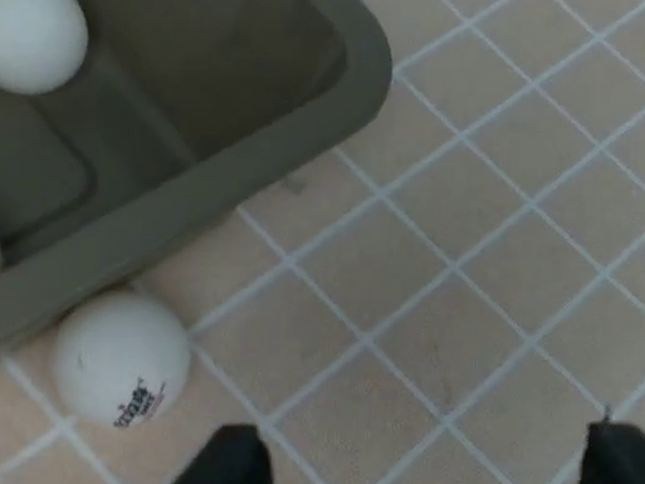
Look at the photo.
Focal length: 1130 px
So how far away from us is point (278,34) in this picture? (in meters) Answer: In this image, the depth of point (278,34) is roughly 0.374 m.
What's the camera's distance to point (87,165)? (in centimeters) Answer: The z-distance from the camera to point (87,165) is 41.0 cm.
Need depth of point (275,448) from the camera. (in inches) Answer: Point (275,448) appears at a camera distance of 14.7 in.
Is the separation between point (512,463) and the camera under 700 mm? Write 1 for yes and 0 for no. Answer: 1
